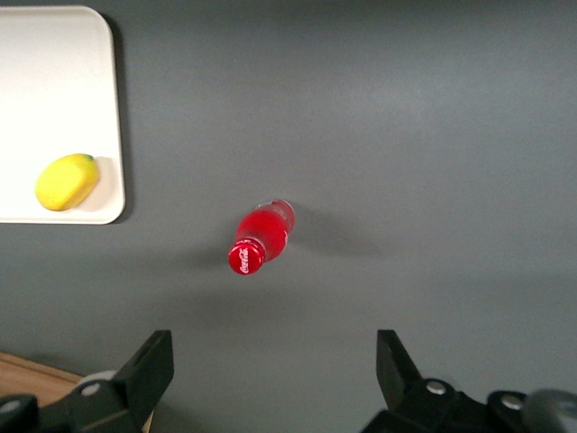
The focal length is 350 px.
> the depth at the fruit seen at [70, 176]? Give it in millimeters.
413 millimeters
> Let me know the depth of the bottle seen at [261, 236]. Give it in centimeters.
30.2 centimeters
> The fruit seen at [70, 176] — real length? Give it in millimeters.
82 millimeters
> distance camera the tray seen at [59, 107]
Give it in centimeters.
44.1 centimeters
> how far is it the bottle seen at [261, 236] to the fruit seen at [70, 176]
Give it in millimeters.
272 millimeters
